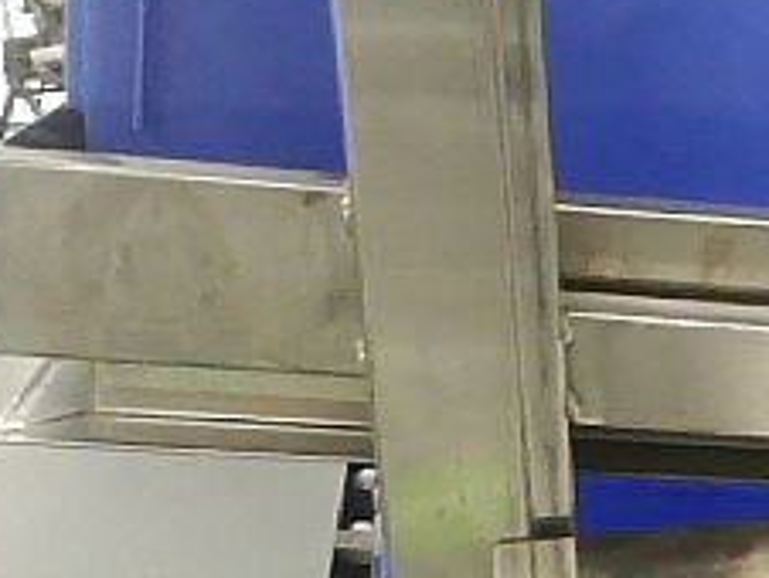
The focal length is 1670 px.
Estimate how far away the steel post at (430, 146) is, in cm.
48.1
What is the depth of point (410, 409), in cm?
51.0
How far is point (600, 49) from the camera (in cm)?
61.2
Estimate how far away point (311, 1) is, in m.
0.591
